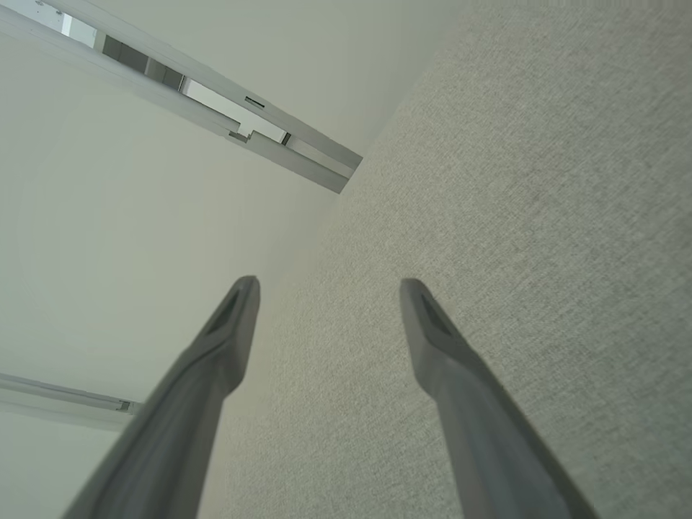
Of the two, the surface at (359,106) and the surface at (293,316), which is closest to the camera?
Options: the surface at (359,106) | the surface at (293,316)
the surface at (293,316)
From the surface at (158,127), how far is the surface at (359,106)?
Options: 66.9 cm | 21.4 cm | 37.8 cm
37.8 cm
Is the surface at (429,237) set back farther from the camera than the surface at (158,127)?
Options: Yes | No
No
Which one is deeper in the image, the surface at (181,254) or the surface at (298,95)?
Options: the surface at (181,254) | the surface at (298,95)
the surface at (181,254)
